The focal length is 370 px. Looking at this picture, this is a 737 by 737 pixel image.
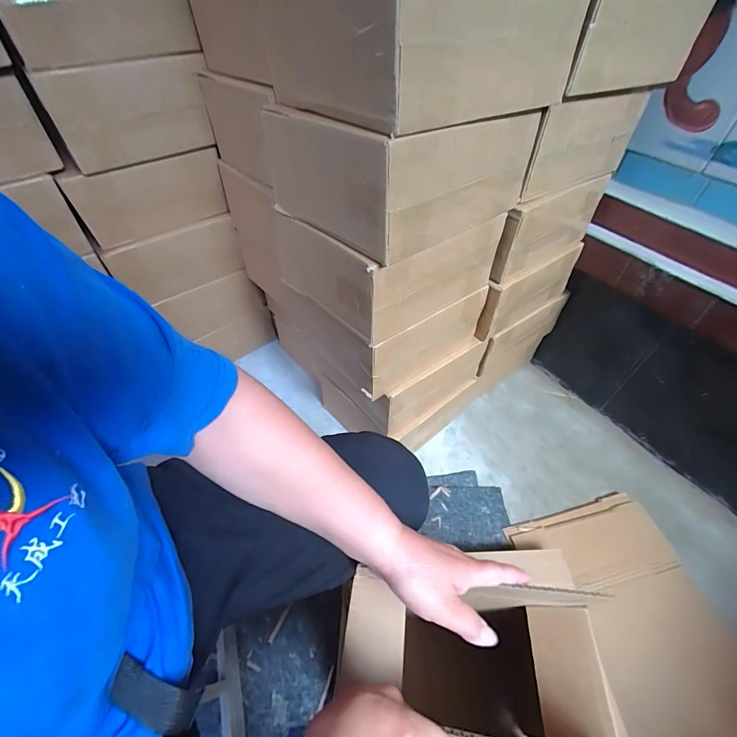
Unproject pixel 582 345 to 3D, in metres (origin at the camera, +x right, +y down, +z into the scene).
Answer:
(0.514, -0.056, 0.882)

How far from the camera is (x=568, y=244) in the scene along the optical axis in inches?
27.08

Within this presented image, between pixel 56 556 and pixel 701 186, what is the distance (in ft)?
3.036

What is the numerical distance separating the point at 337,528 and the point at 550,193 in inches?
21.95

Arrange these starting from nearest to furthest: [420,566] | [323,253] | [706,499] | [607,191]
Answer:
[420,566], [323,253], [607,191], [706,499]

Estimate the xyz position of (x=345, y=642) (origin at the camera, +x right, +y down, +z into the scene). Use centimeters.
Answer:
(-2.4, 28.2, 37.7)

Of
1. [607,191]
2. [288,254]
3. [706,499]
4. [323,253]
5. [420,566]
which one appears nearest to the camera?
[420,566]

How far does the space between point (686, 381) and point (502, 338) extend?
1.264 feet

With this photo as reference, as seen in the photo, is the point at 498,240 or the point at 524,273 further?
the point at 524,273

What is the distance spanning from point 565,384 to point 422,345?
1.810 ft

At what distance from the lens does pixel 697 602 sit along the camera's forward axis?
2.163 ft

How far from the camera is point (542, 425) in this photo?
0.883 metres

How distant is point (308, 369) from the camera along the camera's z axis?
92.3 cm

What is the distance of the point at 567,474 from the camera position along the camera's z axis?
0.811 metres

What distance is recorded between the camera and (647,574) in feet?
2.208

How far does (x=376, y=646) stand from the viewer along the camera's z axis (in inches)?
14.77

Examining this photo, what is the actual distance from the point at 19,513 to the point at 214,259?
677 mm

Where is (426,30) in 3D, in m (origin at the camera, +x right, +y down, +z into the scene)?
(0.046, -0.269, 0.293)

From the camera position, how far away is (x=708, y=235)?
25.13 inches

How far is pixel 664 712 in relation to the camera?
551 mm

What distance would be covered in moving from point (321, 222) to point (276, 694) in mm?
692

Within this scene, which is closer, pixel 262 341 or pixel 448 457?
pixel 448 457
